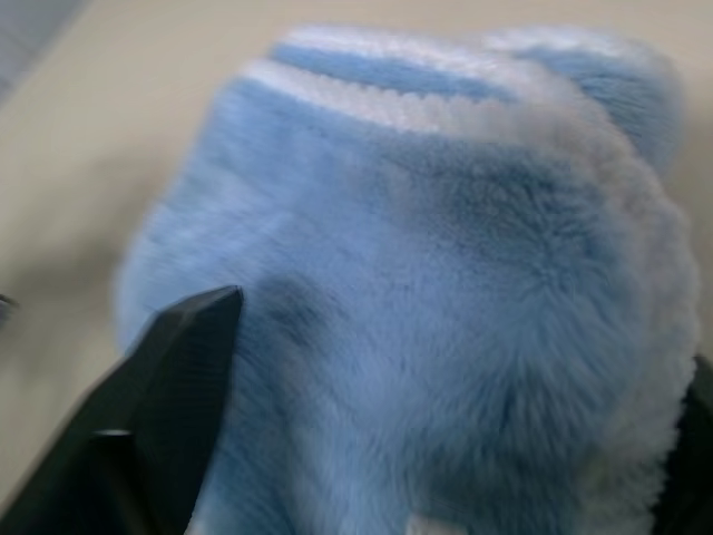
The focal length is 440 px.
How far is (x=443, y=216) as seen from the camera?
0.075 m

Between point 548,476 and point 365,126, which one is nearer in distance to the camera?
point 548,476

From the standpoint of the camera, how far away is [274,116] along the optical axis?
0.373 ft

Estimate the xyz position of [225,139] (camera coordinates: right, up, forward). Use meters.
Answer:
(-0.036, 0.037, 0.126)

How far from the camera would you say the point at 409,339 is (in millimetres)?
77

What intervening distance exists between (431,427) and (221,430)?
0.036 meters

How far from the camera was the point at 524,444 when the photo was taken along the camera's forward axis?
62mm

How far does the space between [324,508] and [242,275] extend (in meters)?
0.054

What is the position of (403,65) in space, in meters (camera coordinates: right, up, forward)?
(0.011, 0.041, 0.088)

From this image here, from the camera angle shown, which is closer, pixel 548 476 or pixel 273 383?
pixel 548 476

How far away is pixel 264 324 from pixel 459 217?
4.9 cm

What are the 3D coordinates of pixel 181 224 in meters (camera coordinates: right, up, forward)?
(-0.049, 0.012, 0.126)

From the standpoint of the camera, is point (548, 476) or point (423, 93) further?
point (423, 93)

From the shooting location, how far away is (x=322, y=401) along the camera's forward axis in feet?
0.278

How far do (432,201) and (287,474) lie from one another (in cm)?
5.8

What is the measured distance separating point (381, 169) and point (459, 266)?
2.7 cm

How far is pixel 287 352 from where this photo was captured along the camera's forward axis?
0.304ft

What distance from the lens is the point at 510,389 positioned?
0.212ft

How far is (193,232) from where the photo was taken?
0.121 m

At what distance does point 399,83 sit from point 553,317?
0.178 feet

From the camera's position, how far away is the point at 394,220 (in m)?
0.083
